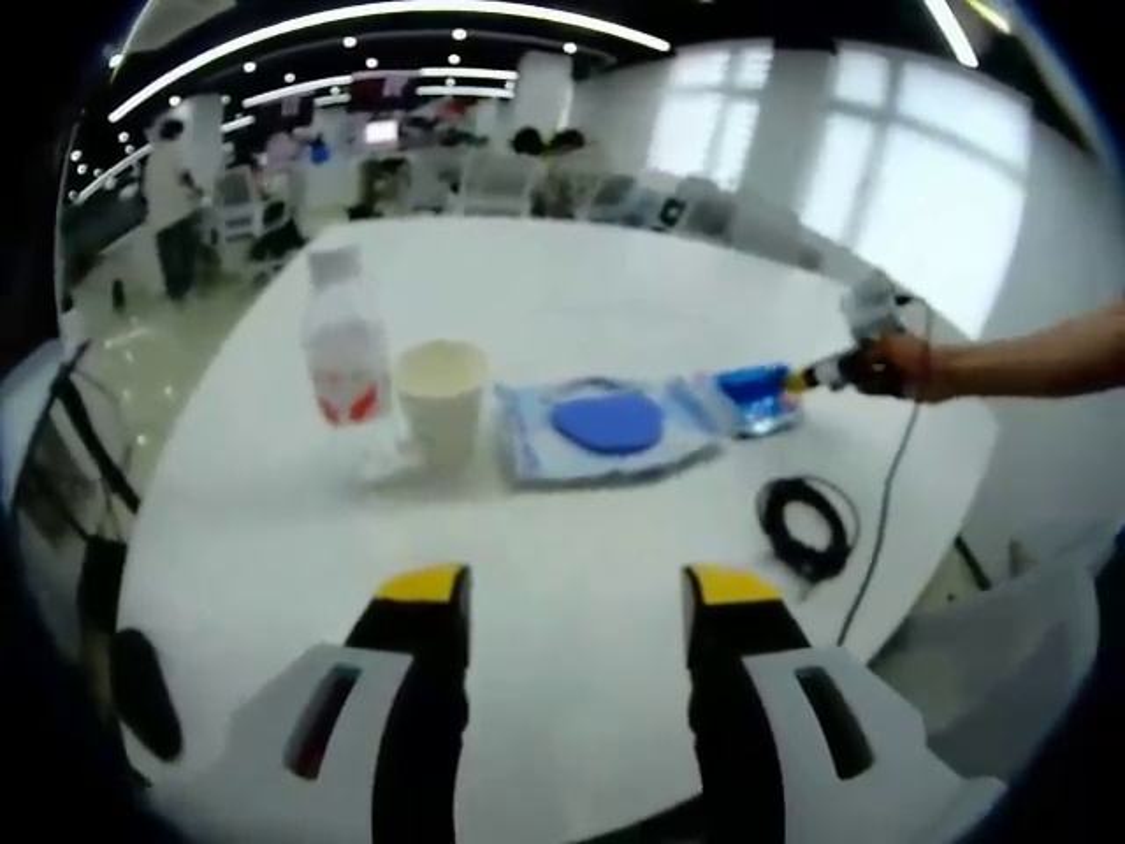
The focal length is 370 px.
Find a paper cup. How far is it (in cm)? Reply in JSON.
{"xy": [443, 373], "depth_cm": 24.9}
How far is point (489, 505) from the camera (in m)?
0.263
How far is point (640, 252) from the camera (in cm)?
88.4
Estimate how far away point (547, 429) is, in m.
0.325
